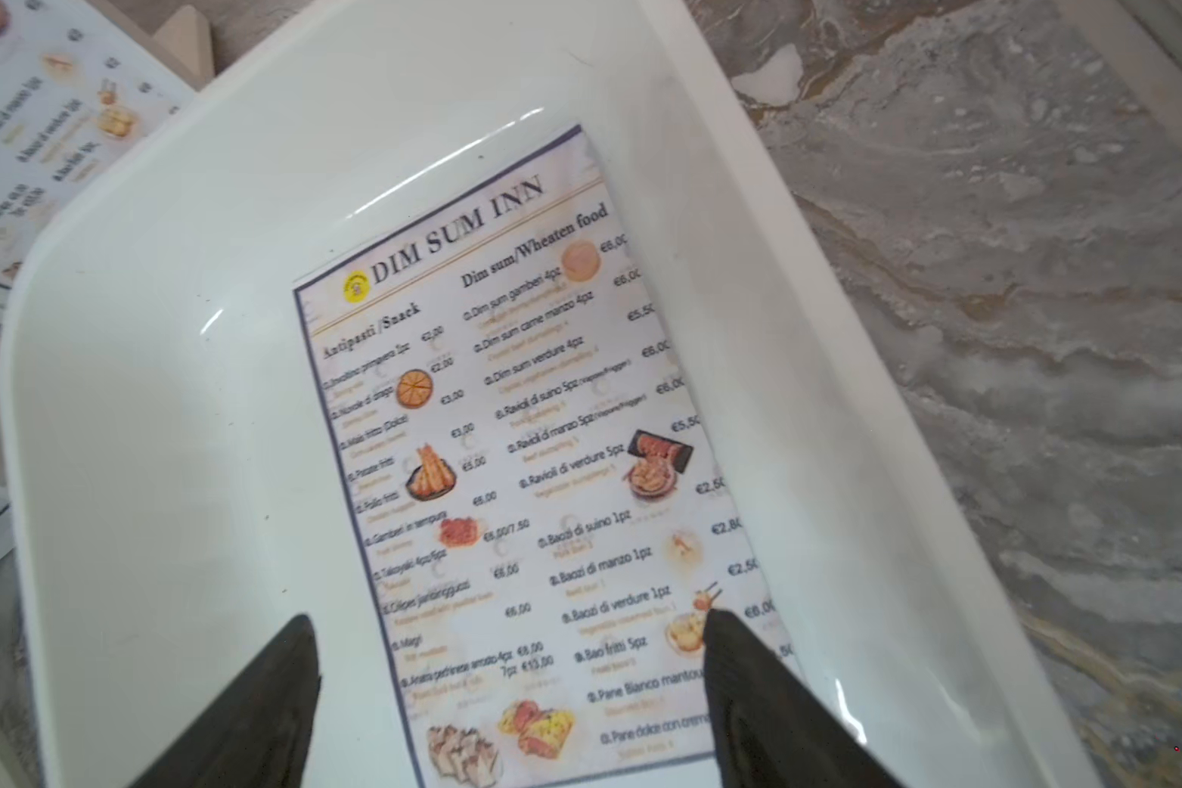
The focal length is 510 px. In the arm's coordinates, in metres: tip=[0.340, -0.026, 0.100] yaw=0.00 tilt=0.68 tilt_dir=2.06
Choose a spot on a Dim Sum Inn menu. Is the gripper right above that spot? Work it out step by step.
Dim Sum Inn menu: pixel (552, 538)
Going straight down, the gripper lands at: (606, 545)
Gap right in the picture ≈ -0.019 m
Gap up in the picture ≈ 0.001 m
Picture right, in the arm's axes = (cos(yaw), sin(yaw)) = (cos(0.00), sin(0.00)) = (1.000, 0.000)
Picture up, in the arm's axes = (-sin(yaw), cos(yaw)) = (0.000, 1.000)
Move = gap right × picture right + gap up × picture up = -0.019 × (1.000, 0.000) + 0.001 × (0.000, 1.000) = (-0.019, 0.001) m
New position = tip + move = (0.340, -0.026) + (-0.019, 0.001) = (0.321, -0.025) m
Length of the move = √((-0.019)² + 0.001²) = 0.019 m
Lined up (within 0.02 m)? 0.019 < 0.02, so yes
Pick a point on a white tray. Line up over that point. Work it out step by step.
White tray: pixel (511, 25)
Going straight down, the gripper lands at: (606, 545)
Gap right in the picture ≈ -0.017 m
Gap up in the picture ≈ 0.151 m
Picture right, in the arm's axes = (cos(yaw), sin(yaw)) = (cos(0.00), sin(0.00)) = (1.000, 0.000)
Picture up, in the arm's axes = (-sin(yaw), cos(yaw)) = (0.000, 1.000)
Move = gap right × picture right + gap up × picture up = -0.017 × (1.000, 0.000) + 0.151 × (0.000, 1.000) = (-0.017, 0.151) m
New position = tip + move = (0.340, -0.026) + (-0.017, 0.151) = (0.323, 0.125) m
Length of the move = √((-0.017)² + 0.151²) = 0.152 m
Lined up before moving (within 0.02 m)? 0.152 ≥ 0.02, so no
